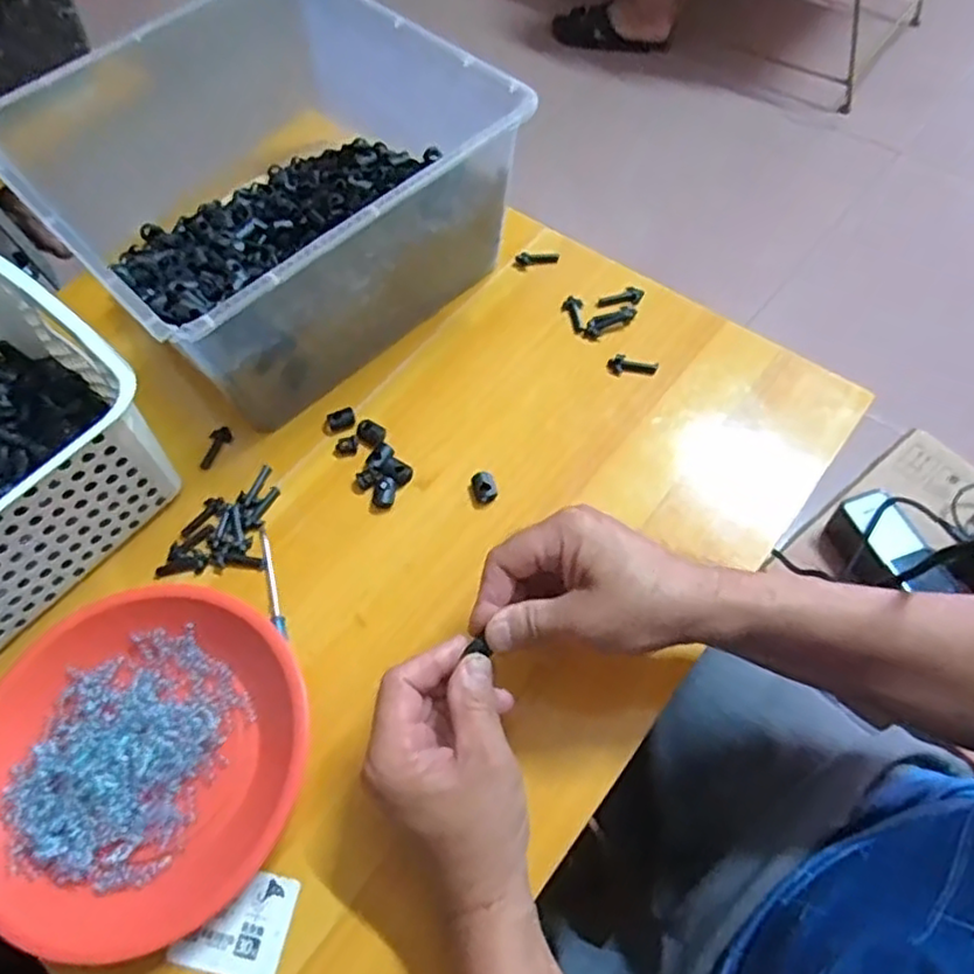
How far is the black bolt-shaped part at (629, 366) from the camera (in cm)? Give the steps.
Edges: (607, 362), (655, 373)
Actual size ≈ 3.7 cm
Size in pixels = √((655 − 607)² + (373 − 362)²) = 49 px
Focal length ≈ 720 px
Depth = focal length × actual size / size in pixels = 720 × 3.7 / 49 = 54.4 cm
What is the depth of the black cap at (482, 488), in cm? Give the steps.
Edges: (484, 471), (484, 505)
Actual size ≈ 2.4 cm
Size in pixels = 505 − 471 = 34 px
Depth = focal length × actual size / size in pixels = 720 × 2.4 / 34 = 50.8 cm
